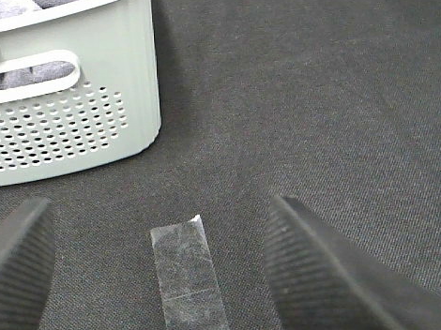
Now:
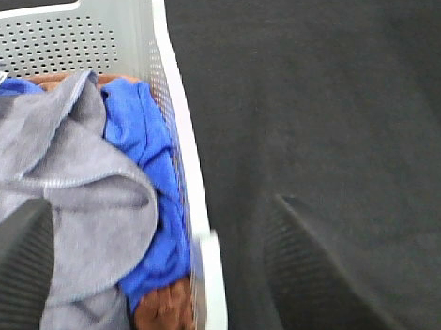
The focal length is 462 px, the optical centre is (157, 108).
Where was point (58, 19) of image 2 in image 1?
out of view
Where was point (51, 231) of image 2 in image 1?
on the gripper
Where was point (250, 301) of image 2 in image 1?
[204, 88]
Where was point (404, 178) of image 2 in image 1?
[334, 7]
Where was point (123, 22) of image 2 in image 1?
out of view
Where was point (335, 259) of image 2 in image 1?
on the gripper
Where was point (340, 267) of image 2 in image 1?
on the gripper
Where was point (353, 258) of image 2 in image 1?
on the gripper
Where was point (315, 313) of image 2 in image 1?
on the gripper
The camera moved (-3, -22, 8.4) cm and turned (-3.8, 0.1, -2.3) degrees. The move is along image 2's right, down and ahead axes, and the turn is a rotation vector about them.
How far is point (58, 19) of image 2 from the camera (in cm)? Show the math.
In image 1: out of view, so can't triangulate
Depth ≈ 48.2 cm
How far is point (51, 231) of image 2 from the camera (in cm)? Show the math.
In image 1: it moves with the camera, so can't triangulate
Depth ≈ 11.7 cm
